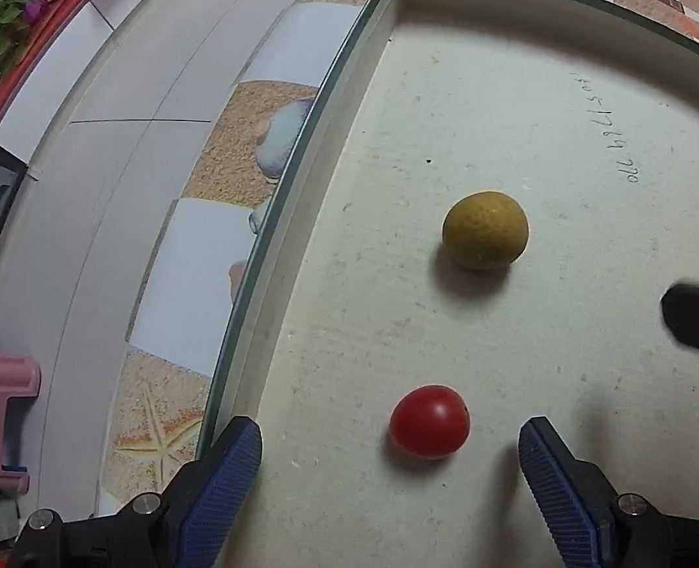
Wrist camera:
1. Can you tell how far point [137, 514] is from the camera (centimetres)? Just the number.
6.8
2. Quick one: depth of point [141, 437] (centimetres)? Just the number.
13.8
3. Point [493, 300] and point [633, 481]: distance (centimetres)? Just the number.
8.7
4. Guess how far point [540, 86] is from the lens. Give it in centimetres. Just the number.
15.2
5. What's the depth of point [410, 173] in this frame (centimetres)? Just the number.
14.9
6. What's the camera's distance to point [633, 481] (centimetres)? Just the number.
10.6
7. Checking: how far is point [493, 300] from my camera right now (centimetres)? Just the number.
13.1
